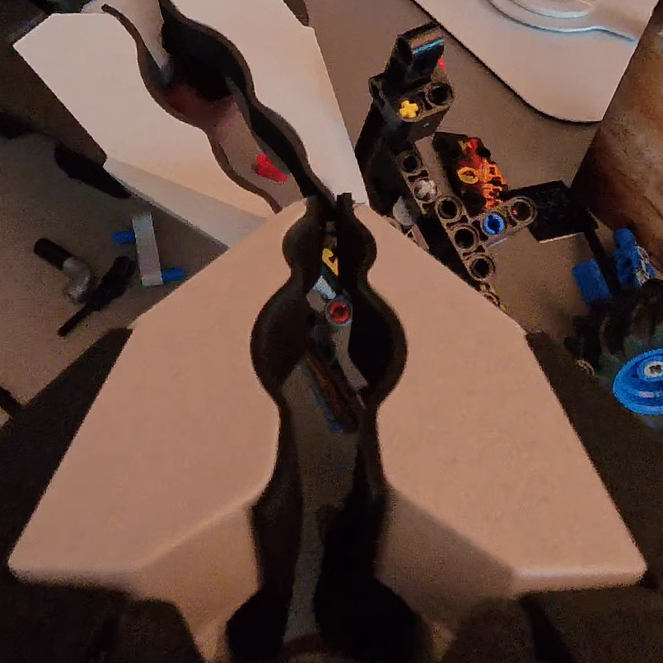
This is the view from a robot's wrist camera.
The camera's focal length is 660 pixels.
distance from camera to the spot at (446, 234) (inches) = 6.1
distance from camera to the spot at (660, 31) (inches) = 9.5
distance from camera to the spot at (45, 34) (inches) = 6.4
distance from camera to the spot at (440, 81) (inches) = 5.9
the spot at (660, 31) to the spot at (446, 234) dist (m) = 0.159
